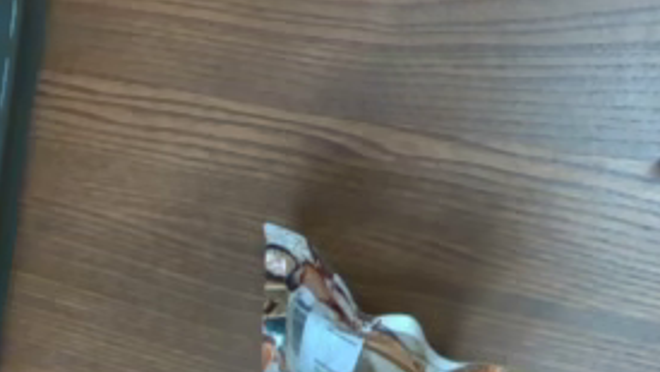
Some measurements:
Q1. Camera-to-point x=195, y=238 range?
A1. 41.9 centimetres

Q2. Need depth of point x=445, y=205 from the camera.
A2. 38.8 centimetres

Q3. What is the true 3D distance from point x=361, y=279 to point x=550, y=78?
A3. 13.7 centimetres

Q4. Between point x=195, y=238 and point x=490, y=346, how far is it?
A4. 16.0 centimetres

